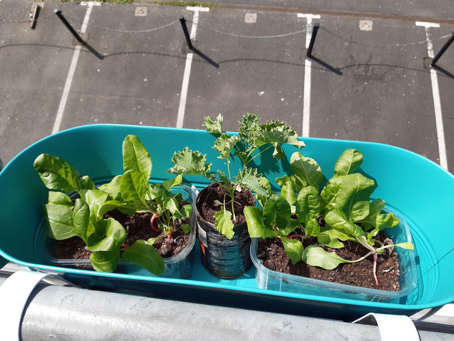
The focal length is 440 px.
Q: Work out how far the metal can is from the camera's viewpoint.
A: 487 millimetres
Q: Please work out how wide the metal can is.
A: 63 millimetres
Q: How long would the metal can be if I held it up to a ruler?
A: 100 millimetres
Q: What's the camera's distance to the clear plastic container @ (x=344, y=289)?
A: 476 millimetres
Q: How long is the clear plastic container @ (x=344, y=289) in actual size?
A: 178 millimetres
